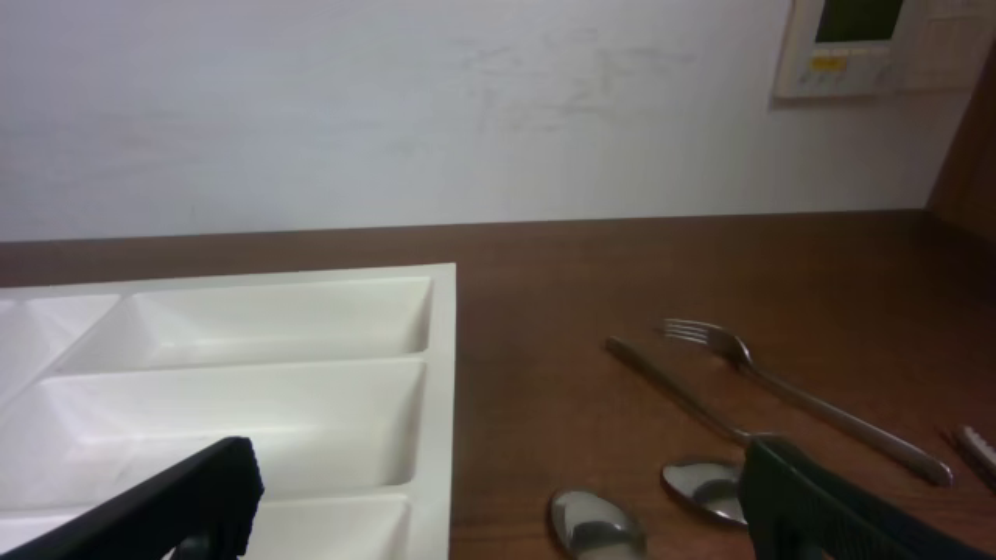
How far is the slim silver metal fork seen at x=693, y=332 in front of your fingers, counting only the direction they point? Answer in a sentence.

The gripper's remaining advance to be level with the slim silver metal fork seen at x=693, y=332 is 286 mm.

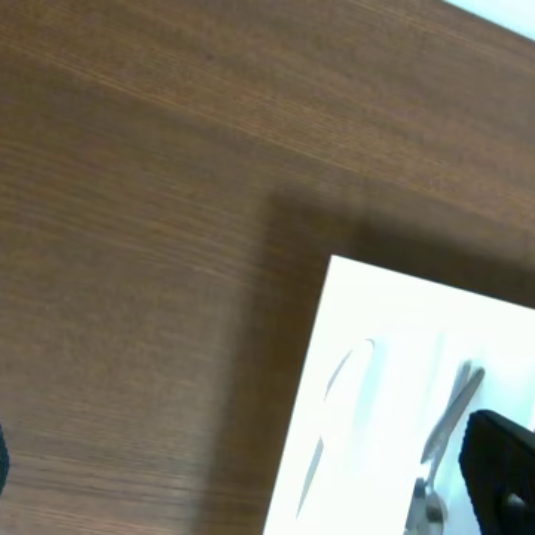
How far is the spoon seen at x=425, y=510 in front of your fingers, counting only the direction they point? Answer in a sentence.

The gripper's remaining advance to be level with the spoon seen at x=425, y=510 is 180 mm.

